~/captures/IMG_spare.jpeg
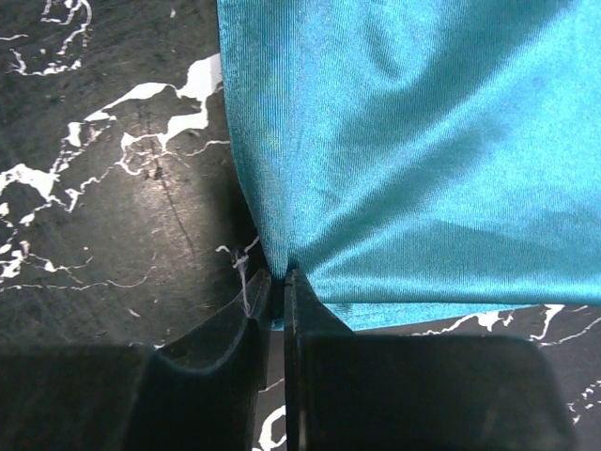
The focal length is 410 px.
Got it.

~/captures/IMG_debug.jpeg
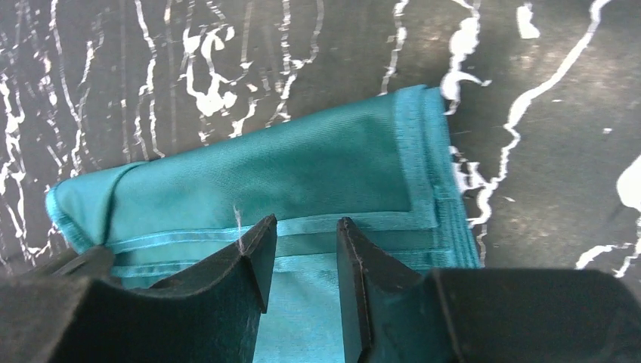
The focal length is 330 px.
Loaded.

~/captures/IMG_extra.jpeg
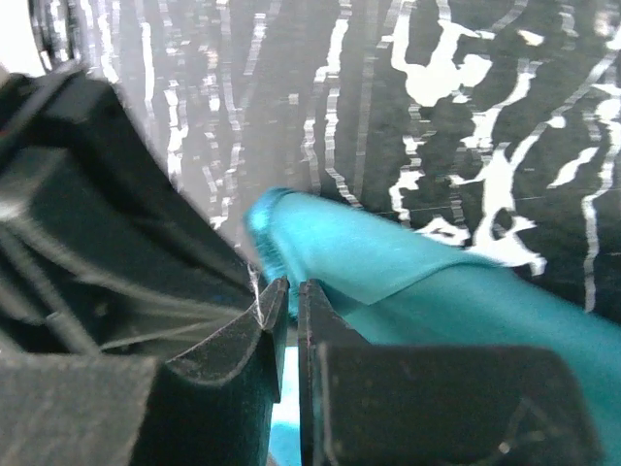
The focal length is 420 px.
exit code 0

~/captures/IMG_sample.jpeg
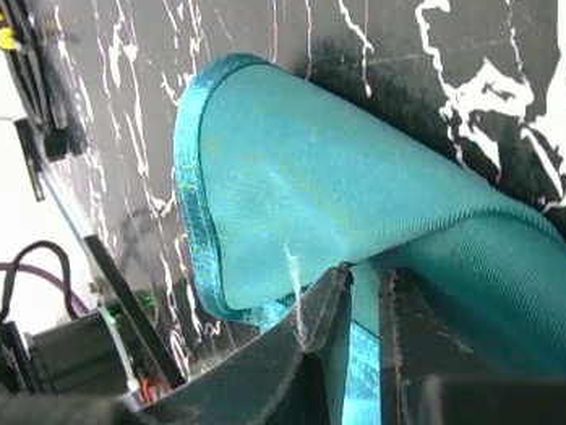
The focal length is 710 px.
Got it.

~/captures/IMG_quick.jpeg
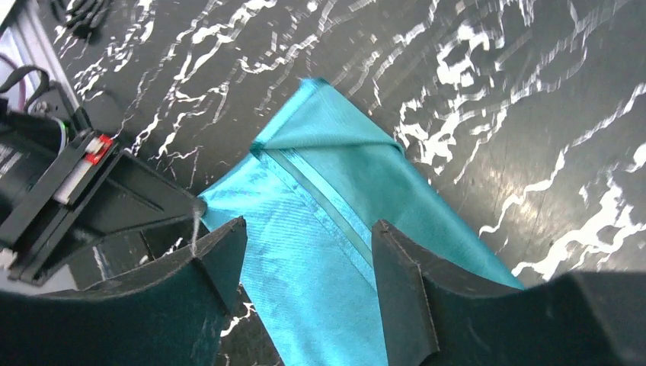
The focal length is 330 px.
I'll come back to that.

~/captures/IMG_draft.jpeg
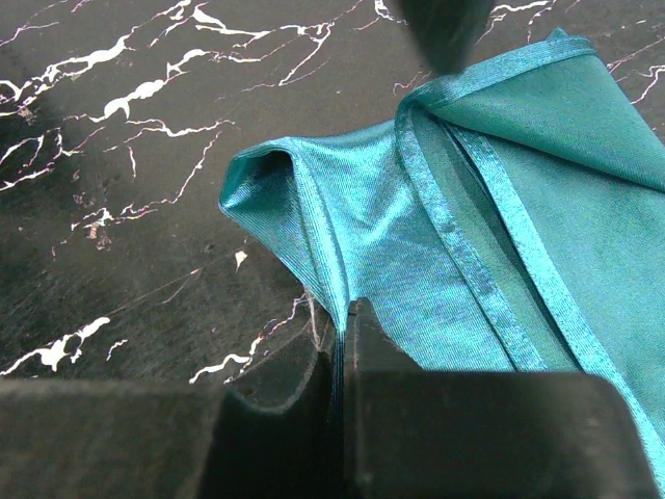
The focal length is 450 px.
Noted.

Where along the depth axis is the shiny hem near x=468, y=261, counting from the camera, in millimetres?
~151 millimeters
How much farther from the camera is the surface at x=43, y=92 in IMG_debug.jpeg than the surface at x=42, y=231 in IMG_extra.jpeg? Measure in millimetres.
121 millimeters
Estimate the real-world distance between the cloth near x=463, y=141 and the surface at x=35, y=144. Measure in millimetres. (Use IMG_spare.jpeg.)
~148 millimeters
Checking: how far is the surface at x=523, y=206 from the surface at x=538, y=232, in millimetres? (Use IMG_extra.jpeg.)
~8 millimeters
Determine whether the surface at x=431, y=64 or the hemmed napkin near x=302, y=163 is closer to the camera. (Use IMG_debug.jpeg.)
The surface at x=431, y=64
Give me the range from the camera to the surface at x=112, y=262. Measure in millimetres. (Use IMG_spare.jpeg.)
~146 millimeters
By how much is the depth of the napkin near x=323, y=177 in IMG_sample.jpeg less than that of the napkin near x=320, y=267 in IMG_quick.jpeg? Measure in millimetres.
111 millimeters
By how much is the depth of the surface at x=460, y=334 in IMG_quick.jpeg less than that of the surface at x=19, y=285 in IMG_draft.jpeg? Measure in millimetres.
123 millimeters
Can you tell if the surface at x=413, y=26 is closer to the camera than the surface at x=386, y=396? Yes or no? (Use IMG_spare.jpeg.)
No
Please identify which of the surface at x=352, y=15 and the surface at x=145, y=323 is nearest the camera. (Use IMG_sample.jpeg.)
The surface at x=352, y=15
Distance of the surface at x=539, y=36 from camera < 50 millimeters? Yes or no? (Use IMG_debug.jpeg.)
No
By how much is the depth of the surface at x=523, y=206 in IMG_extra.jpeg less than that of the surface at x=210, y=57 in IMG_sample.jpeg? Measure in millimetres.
114 millimeters
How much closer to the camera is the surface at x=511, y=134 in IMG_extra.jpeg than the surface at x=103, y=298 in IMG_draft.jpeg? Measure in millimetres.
67 millimeters
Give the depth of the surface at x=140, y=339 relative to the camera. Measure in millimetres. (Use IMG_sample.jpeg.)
~492 millimeters
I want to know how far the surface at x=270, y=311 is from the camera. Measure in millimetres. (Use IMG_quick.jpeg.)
~248 millimeters
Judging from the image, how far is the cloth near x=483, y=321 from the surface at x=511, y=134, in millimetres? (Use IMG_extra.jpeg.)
~48 millimeters
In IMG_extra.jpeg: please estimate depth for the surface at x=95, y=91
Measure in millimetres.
~123 millimeters
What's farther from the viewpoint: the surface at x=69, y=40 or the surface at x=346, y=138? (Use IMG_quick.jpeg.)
The surface at x=69, y=40
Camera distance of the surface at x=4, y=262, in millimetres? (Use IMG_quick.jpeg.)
~179 millimeters
